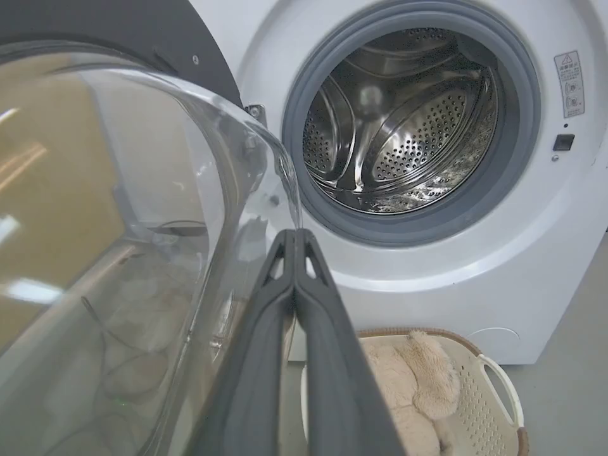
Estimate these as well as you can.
<question>Depth of the machine at (468, 266) from the viewer?</question>
<answer>51.0 centimeters</answer>
<question>Give the range difference of the surface at (486, 415) relative to the surface at (238, 25).</question>
<answer>13.4 centimeters</answer>
<question>What's the length of the vector from the machine at (468, 266) to the surface at (238, 25)?</question>
<answer>48.2 centimeters</answer>
<question>Is the surface at (542, 396) or the surface at (456, 383) the nearer one?</question>
<answer>the surface at (456, 383)</answer>
<question>Give the 3D distance separating the surface at (486, 415) and the surface at (159, 52).</question>
<answer>62.1 centimeters</answer>
<question>Judging by depth only, is the surface at (159, 52) nearer to the viewer than the surface at (411, 382)? True or false?</question>
<answer>true</answer>
